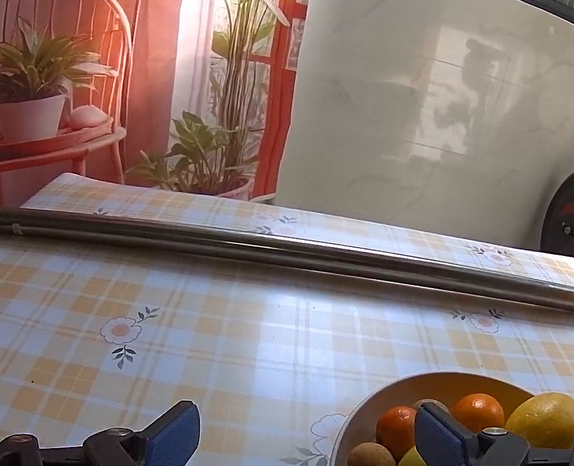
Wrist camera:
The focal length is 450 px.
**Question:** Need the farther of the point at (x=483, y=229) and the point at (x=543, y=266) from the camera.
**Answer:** The point at (x=483, y=229).

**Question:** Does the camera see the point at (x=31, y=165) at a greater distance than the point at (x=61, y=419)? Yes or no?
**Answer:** Yes

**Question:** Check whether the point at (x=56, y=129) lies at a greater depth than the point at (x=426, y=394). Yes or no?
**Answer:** Yes

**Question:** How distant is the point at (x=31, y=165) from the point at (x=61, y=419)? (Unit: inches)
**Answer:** About 28.3 inches, straight-line.

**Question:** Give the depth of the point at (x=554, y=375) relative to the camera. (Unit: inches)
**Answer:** Around 13.1 inches.

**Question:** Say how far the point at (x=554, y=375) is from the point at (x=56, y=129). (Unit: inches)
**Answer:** approx 35.7 inches

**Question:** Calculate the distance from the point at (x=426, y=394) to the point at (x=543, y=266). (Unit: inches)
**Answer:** It's about 14.7 inches.

